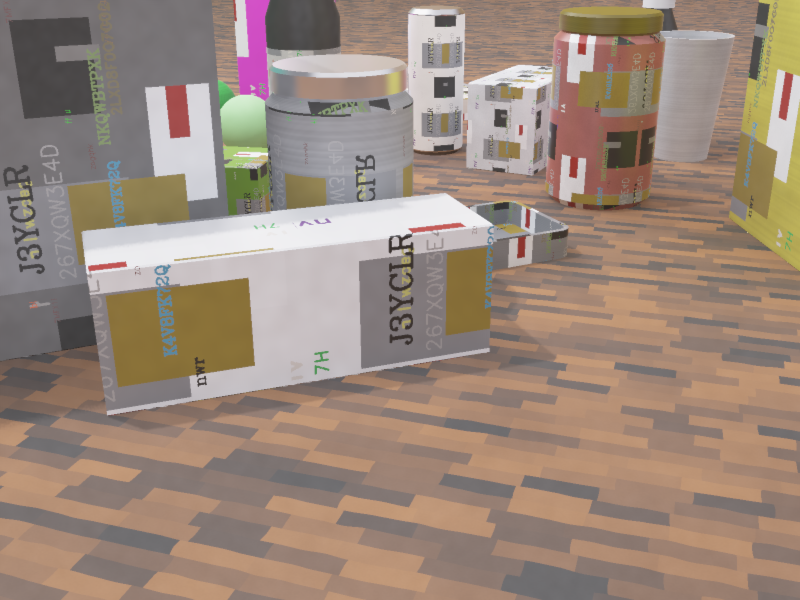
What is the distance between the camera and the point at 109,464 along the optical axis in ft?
1.238

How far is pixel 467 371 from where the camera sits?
454 mm

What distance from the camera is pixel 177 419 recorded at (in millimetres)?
411

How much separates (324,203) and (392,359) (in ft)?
0.306

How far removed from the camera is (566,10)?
688mm

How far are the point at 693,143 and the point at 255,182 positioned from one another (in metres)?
0.430

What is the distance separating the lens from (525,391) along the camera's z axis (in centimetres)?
43.5

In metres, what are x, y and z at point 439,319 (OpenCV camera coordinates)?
(0.020, 0.010, 0.456)

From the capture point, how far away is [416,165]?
84.2 centimetres

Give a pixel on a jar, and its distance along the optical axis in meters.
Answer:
(604, 106), 0.672 meters

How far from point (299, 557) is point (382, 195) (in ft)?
0.737

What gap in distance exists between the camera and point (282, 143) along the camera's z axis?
1.586ft

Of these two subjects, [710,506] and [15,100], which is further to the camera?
[15,100]

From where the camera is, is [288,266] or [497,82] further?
[497,82]

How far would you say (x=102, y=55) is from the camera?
1.430 ft

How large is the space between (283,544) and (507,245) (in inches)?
12.01

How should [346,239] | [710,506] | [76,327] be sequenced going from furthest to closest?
1. [76,327]
2. [346,239]
3. [710,506]

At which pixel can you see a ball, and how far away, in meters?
(244, 122), 0.847 meters

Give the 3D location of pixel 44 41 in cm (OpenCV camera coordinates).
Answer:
(-16.5, -12.0, 42.3)
